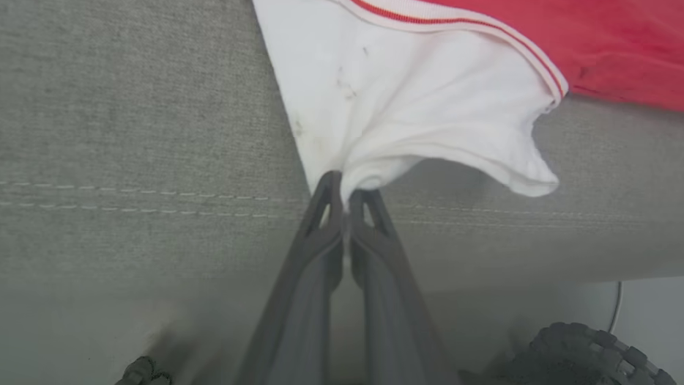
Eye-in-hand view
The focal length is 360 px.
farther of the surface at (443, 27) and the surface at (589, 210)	the surface at (589, 210)
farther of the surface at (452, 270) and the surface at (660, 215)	the surface at (660, 215)
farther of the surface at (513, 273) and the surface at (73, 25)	the surface at (513, 273)
